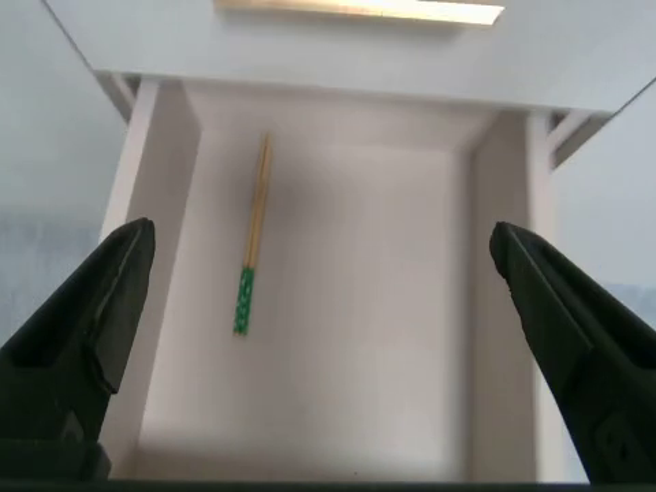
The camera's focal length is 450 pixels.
What is the depth value of the point at (551,463)? In cm, please. Use a full sentence.
Seen from the camera, the point at (551,463) lies at a depth of 33.1 centimeters.

distance camera the point at (320,196)
In cm, please. Use a full sentence.
From where the picture was taken, the point at (320,196) is about 52.2 centimeters away.

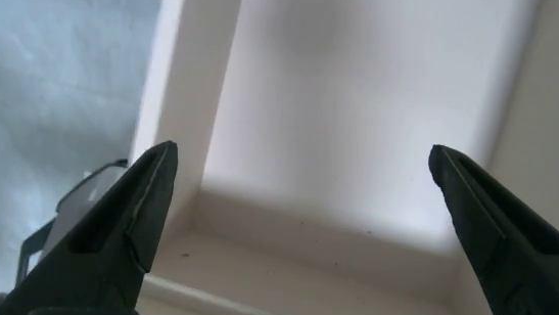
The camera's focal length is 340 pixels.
What is the depth value of the point at (363,293)? In cm, please. Use a full sentence.
Seen from the camera, the point at (363,293) lies at a depth of 37.1 centimeters.

distance camera the point at (95,51)
In cm, please. Use a full sentence.
From where the picture was taken, the point at (95,51) is about 84.0 centimeters away.

